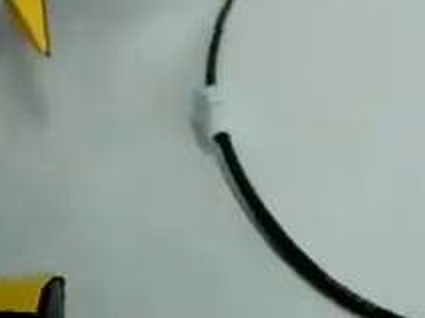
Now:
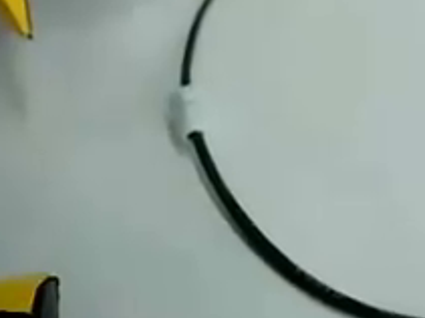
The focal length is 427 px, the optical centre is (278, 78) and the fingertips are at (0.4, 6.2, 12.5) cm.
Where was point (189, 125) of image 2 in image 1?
[215, 126]
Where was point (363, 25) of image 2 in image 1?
[390, 20]
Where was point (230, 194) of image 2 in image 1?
[257, 196]
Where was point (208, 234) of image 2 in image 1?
[231, 237]
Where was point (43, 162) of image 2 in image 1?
[60, 163]
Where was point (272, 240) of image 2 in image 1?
[299, 245]
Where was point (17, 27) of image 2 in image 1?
[33, 41]
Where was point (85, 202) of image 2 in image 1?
[104, 203]
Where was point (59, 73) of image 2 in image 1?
[79, 73]
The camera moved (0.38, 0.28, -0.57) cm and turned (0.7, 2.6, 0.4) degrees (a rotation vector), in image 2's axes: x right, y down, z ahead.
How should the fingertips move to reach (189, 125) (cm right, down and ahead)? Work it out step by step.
Match in image 1: (215, 126)
Lens distortion: small
Corrected for the turn = (215, 126) rotated by (-0.7, -2.6, -0.4) degrees = (195, 132)
Shift in y = 132 - 125 = 7 px, too small to triangulate
Estimated depth ≈ 23.6 cm
Right of the camera = (x - centre x) × depth / focal length = (189 - 278) × 23.6 / 427 = -4.9 cm
Down from the camera = (y - centre y) × depth / focal length = (125 - 78) × 23.6 / 427 = 2.6 cm
From the fingertips = (right, down, depth) - fingertips = (-4.9, 2.6, 23.6) - (0.4, 6.2, 12.5) = (-5.3, -3.6, 11.1) cm
Is that point where the fingertips would close? no
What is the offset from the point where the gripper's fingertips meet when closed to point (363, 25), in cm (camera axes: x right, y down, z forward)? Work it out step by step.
Match in image 1: (390, 20)
Lens distortion: small
Corrected for the turn = (390, 20) rotated by (-0.7, -2.6, -0.4) degrees = (369, 25)
Shift in x = 369 - 363 = 6 px, too small to triangulate
Estimated depth ≈ 32.6 cm
Right of the camera ≈ 6.6 cm
Down from the camera ≈ -4.2 cm
From the fingertips = (right, down, depth) - fingertips = (6.6, -4.2, 32.6) - (0.4, 6.2, 12.5) = (6.2, -10.4, 20.1) cm
Is that point where the fingertips would close? no
